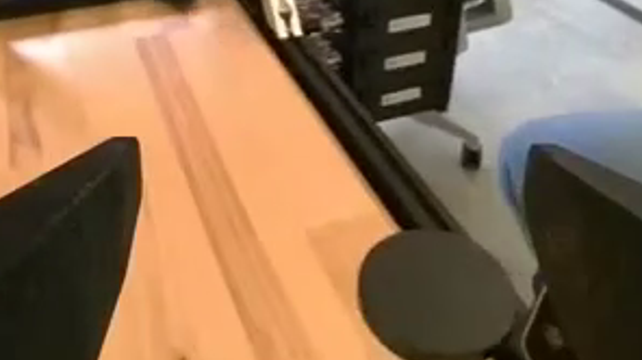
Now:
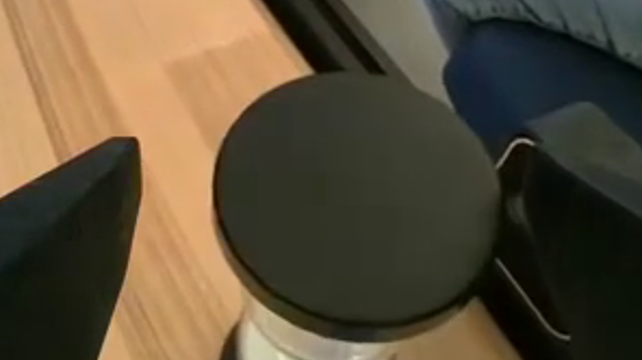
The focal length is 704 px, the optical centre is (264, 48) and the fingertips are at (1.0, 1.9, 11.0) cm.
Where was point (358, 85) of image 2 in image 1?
[438, 231]
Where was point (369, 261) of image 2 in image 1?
[443, 318]
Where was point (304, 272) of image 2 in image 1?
[409, 321]
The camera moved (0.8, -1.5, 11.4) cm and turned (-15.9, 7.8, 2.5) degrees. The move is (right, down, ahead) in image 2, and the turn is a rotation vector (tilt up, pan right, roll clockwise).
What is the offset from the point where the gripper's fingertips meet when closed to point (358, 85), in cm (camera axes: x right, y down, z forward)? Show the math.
Match in image 1: (438, 231)
Lens distortion: small
With the camera's turn undone = (438, 231) rotated by (15.9, -7.8, -2.5) degrees = (338, 24)
Parallax in y = 24 - 85 = -61 px
Pixels from centre = 24 - 48 = -24 px
Depth = (focal length * move down - pixels from centre * move ahead) / parallax = (704 * (-1.5) - (-24) * 11.4) / (-61) = (-1056 - (-273.6)) / (-61) = -782.4 / (-61) = 12.8 cm
Right of the camera = (x - centre x) * depth / focal length = (358 - 264) * 12.8 / 704 = 1.7 cm
Down from the camera = (y - centre y) * depth / focal length = (85 - 48) * 12.8 / 704 = 0.7 cm
From the fingertips = (right, down, depth) - fingertips = (1.7, 0.7, 12.8) - (1.0, 1.9, 11.0) = (0.7, -1.2, 1.8) cm
Would closing now pinch that exact spot? no
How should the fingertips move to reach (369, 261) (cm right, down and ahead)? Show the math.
Match in image 1: (443, 318)
Lens distortion: small
With the camera's turn undone = (443, 318) rotated by (15.9, -7.8, -2.5) degrees = (342, 101)
Parallax in y = 101 - 261 = -160 px
Pixels from centre = 101 - 48 = 53 px
Depth = (focal length * move down - pixels from centre * move ahead) / parallax = (704 * (-1.5) - 53 * 11.4) / (-160) = (-1056 - 604.2) / (-160) = -1660.2 / (-160) = 10.4 cm
Right of the camera = (x - centre x) * depth / focal length = (369 - 264) * 10.4 / 704 = 1.6 cm
Down from the camera = (y - centre y) * depth / focal length = (261 - 48) * 10.4 / 704 = 3.1 cm
From the fingertips = (right, down, depth) - fingertips = (1.6, 3.1, 10.4) - (1.0, 1.9, 11.0) = (0.6, 1.2, -0.6) cm
Would closing now pinch that exact spot? yes
